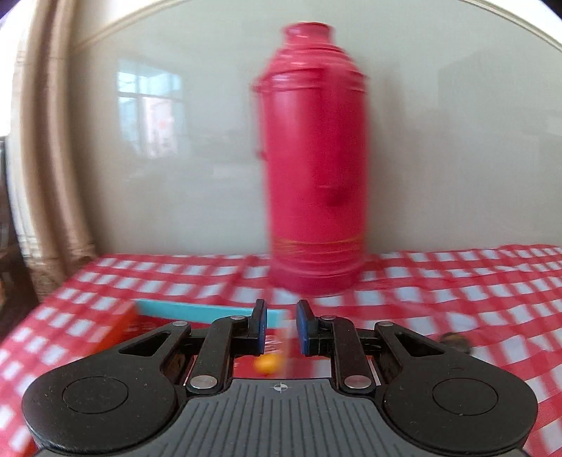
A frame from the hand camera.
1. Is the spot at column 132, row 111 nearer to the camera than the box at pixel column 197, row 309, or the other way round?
box at pixel column 197, row 309
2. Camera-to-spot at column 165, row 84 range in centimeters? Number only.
39.8
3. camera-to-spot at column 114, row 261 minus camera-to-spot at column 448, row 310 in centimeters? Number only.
19.2
